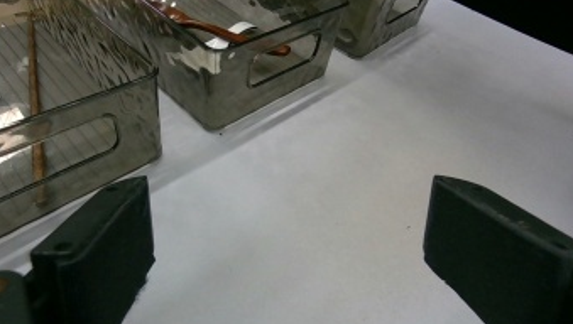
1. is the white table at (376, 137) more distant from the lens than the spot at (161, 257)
Yes.
